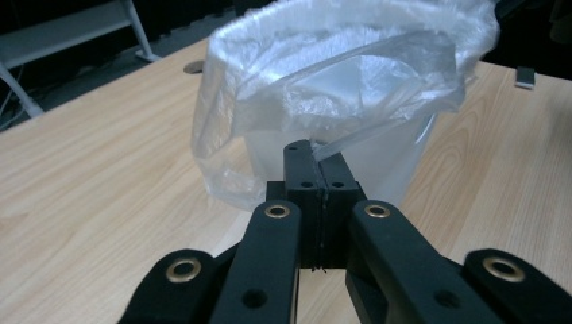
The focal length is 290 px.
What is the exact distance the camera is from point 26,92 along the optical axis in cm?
169.6

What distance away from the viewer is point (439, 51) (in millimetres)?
131

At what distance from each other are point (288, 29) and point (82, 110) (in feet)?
1.269

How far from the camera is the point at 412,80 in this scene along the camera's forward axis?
12.8cm

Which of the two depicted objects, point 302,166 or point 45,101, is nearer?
point 302,166

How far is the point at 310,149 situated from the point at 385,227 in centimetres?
5.8

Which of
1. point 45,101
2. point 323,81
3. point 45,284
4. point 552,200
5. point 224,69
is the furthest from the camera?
point 45,101

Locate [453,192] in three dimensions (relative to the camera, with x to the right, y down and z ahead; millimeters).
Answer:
(158, 28, 275)

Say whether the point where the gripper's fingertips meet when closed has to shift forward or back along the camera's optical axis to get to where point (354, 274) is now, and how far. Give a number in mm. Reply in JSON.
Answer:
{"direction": "back", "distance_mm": 30}

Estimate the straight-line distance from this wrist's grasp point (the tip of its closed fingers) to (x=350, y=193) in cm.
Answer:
2.9

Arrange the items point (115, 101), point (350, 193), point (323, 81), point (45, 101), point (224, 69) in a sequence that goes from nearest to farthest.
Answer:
point (350, 193) < point (323, 81) < point (224, 69) < point (115, 101) < point (45, 101)

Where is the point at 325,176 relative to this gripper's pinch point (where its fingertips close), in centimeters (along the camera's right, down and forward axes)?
(0.3, 0.2, -1.8)

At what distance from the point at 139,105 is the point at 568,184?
0.503 meters

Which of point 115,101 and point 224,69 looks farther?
point 115,101

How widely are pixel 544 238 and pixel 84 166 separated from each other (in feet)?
1.482

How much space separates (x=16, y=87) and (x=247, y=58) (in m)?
1.969

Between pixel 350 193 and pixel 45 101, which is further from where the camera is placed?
pixel 45 101

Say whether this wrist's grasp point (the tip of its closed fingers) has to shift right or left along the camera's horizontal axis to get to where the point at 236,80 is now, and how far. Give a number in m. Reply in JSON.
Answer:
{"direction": "left", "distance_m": 0.035}

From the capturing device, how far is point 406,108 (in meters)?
0.127

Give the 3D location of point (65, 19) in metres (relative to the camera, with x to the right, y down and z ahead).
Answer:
(-1.238, -0.801, 1.630)

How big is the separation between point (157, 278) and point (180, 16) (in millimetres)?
2649

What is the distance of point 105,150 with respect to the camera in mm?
347

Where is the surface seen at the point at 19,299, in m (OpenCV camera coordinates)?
(-0.207, 0.106, 0.227)

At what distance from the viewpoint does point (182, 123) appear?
1.233ft

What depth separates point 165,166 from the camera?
0.321 metres

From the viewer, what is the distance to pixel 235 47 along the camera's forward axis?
0.159 m

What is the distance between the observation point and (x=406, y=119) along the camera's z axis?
5.05 inches
